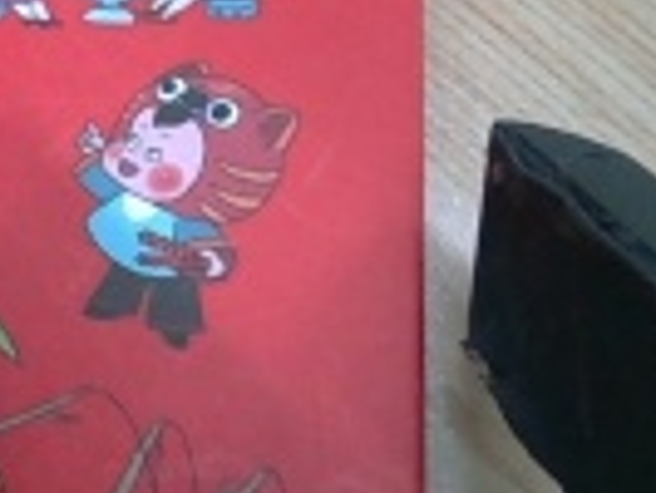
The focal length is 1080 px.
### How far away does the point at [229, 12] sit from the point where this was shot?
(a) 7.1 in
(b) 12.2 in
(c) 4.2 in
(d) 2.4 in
c

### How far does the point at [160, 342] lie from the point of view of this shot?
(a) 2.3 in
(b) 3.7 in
b

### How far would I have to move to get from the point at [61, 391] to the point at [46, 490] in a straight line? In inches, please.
0.3 in

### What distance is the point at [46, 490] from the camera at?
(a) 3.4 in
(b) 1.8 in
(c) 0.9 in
a

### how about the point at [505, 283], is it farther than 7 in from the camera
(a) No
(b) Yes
a

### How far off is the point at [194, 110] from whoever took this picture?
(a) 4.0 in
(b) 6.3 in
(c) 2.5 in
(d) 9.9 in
a

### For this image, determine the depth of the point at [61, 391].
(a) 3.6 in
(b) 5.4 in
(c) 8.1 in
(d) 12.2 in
a

